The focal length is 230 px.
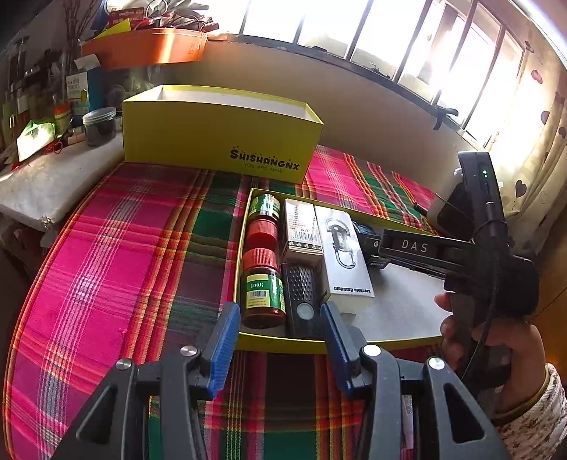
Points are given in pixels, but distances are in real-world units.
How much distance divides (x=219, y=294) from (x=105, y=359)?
0.354ft

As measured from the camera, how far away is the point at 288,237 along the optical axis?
18.6cm

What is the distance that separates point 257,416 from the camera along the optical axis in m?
0.109

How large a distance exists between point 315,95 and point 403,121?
0.823 feet

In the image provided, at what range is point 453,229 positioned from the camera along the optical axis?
34.0 cm

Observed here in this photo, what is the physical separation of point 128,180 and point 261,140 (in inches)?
7.10

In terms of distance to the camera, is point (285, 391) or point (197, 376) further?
point (285, 391)

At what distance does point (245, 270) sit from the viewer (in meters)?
0.159

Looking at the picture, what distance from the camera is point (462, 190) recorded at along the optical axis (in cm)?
30.3

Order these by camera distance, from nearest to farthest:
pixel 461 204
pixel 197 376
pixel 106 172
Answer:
pixel 197 376 < pixel 106 172 < pixel 461 204

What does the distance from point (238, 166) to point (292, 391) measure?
10.49 inches

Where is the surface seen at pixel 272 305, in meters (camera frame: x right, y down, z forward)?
(-0.007, 0.048, 0.138)

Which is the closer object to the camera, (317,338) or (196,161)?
(317,338)

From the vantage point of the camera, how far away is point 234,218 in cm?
23.4

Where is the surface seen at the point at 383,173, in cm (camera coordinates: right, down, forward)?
(23.2, -13.4, 48.1)

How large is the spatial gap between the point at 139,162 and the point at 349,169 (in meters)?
0.374

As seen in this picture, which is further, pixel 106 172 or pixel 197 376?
pixel 106 172

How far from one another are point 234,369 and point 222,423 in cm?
4.1

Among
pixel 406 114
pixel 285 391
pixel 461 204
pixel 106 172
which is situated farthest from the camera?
pixel 406 114

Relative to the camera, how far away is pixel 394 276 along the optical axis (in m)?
0.235

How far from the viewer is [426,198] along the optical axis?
1.547 feet

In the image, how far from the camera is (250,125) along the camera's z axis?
255mm

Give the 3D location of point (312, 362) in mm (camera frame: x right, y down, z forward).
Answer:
(22, 98, 147)
